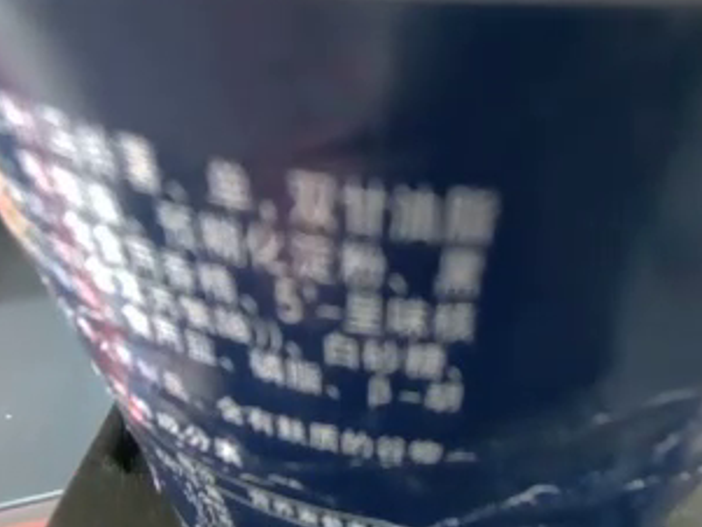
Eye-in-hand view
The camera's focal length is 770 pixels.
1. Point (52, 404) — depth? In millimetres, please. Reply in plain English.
In camera coordinates, point (52, 404) has a depth of 330 millimetres.
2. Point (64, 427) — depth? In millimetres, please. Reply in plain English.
In camera coordinates, point (64, 427) has a depth of 320 millimetres.
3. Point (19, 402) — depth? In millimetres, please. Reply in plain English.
In camera coordinates, point (19, 402) has a depth of 331 millimetres.
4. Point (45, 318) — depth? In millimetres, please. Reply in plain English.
In camera coordinates, point (45, 318) has a depth of 372 millimetres.
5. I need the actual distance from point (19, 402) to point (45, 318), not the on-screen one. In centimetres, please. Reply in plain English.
The real-world distance between point (19, 402) and point (45, 318) is approximately 5.3 centimetres.
